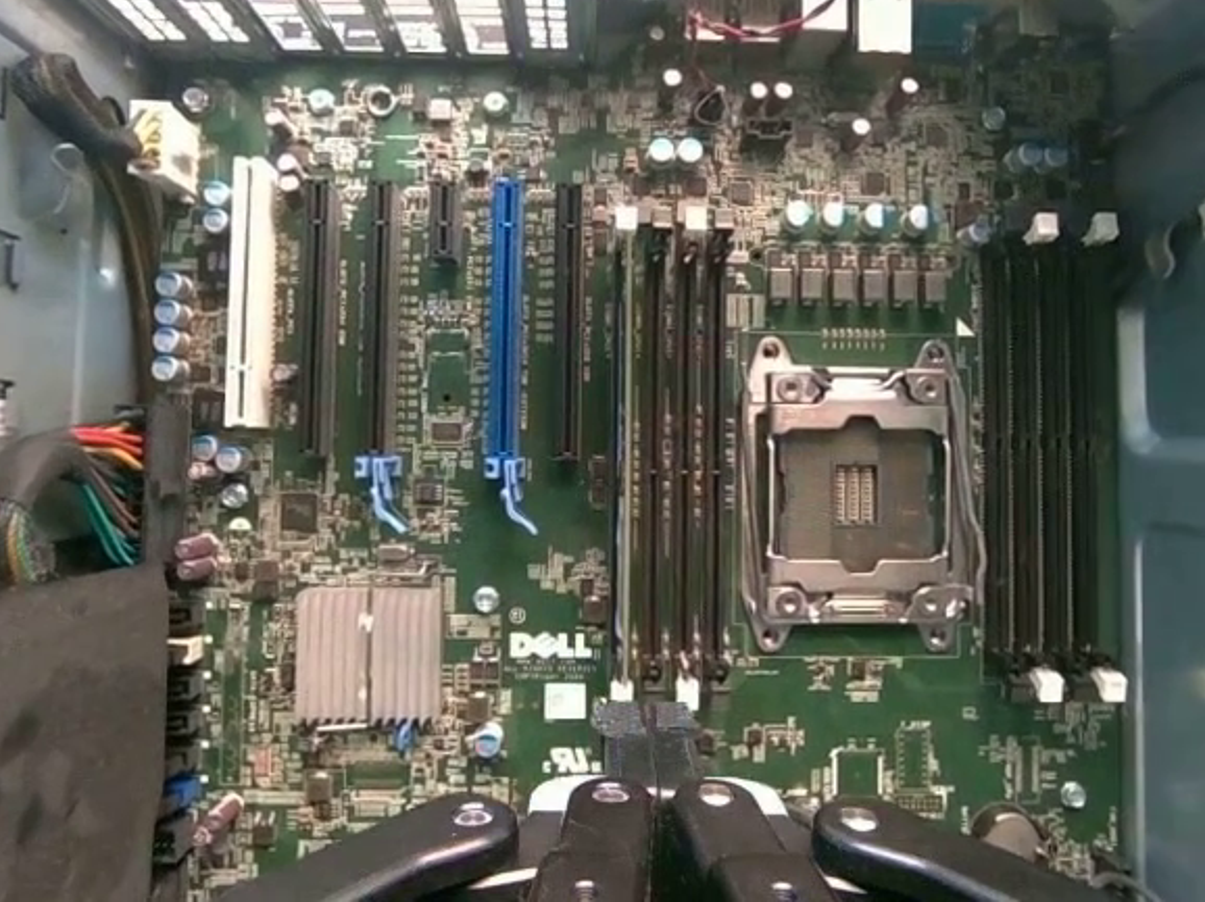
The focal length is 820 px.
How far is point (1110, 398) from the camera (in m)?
0.280
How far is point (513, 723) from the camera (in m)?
0.268
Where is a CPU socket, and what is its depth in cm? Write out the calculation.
Pixel: (855, 496)
Edge pixels: (859, 369), (859, 623)
Apparent size = 623 - 369 = 254 px
True size ≈ 8.4 cm
Depth = focal length · true size / apparent size = 820 · 8.4 / 254 = 27.1 cm
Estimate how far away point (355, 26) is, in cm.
25.6
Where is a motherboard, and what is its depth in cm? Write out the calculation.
Pixel: (661, 380)
Edge pixels: (191, 481), (1112, 453)
Apparent size = √((1112 - 191)² + (481 - 453)²) = 921 px
True size ≈ 30.6 cm
Depth = focal length · true size / apparent size = 820 · 30.6 / 921 = 27.2 cm
